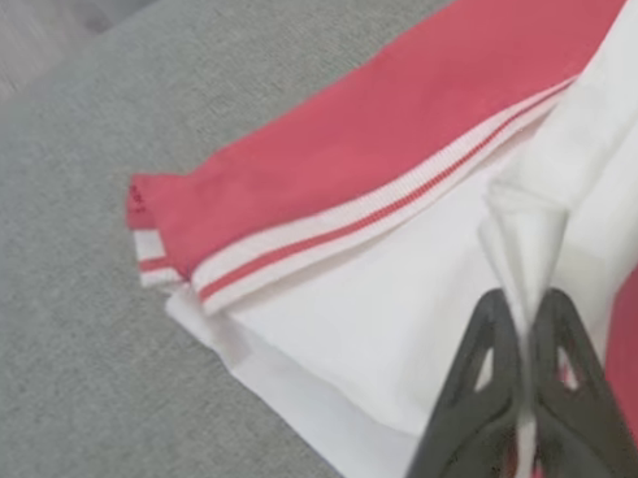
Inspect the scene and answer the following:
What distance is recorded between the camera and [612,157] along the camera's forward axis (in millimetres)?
123

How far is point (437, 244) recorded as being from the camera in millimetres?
152

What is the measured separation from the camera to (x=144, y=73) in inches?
11.40

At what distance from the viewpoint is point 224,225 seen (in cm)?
19.2

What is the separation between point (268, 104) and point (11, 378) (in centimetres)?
11.8

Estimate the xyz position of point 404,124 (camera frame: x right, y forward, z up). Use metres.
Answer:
(0.025, 0.194, 0.035)

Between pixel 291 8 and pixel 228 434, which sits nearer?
pixel 228 434

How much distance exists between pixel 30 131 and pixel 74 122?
21 millimetres

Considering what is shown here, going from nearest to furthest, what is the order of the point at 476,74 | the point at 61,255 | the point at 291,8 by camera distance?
1. the point at 476,74
2. the point at 61,255
3. the point at 291,8

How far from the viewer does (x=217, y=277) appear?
7.19 inches

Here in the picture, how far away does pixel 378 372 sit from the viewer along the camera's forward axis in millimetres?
141

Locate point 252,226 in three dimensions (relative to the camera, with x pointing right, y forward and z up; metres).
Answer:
(-0.017, 0.187, 0.003)

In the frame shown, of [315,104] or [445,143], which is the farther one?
[315,104]

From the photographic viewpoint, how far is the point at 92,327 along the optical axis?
221 millimetres

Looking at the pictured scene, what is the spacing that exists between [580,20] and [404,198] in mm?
88

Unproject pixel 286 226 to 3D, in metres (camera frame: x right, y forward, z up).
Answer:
(-0.008, 0.183, 0.003)

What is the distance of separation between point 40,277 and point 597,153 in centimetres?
18.7

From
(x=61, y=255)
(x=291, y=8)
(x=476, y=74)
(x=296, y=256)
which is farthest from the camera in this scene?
(x=291, y=8)

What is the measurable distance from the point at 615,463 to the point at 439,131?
135mm

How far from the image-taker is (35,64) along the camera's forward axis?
3.130 ft

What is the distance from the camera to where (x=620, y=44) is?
0.137 m

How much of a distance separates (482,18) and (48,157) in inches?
6.74

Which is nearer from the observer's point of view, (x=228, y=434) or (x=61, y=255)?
(x=228, y=434)
